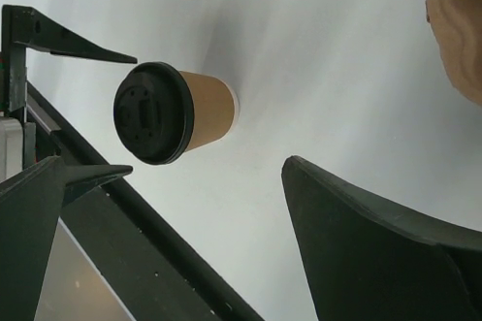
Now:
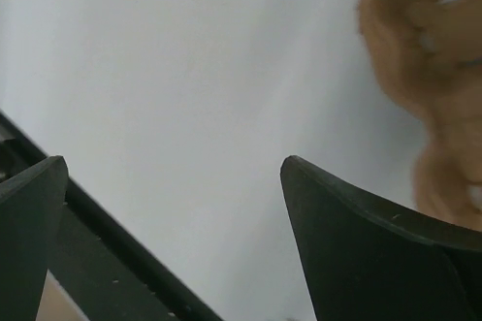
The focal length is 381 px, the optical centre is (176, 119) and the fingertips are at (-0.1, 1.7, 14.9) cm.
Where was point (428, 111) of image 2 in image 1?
out of view
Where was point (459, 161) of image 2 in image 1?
out of view
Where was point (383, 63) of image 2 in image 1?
[455, 54]
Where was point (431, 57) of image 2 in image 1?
out of view
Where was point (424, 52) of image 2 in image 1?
out of view
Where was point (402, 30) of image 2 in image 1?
[478, 16]
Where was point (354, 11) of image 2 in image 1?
out of view
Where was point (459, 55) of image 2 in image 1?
out of view
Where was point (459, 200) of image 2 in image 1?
out of view
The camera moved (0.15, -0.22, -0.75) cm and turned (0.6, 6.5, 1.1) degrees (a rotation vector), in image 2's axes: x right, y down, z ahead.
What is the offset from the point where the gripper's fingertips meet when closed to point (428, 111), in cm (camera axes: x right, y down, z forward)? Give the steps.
Same point in image 1: out of view, so can't triangulate
Estimated depth ≈ 22.4 cm
Right of the camera ≈ 15.0 cm
Down from the camera ≈ -0.5 cm
From the fingertips = (right, down, depth) - fingertips = (15.0, -0.5, 22.4) - (-0.1, 1.7, 14.9) = (15.1, -2.2, 7.5) cm
Between the fingers? no
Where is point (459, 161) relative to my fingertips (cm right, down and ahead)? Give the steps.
Same point in image 1: out of view, so can't triangulate
Estimated depth ≈ 23.0 cm
Right of the camera ≈ 17.4 cm
Down from the camera ≈ 2.6 cm
From the fingertips = (right, down, depth) - fingertips = (17.4, 2.6, 23.0) - (-0.1, 1.7, 14.9) = (17.5, 0.9, 8.1) cm
Between the fingers? no
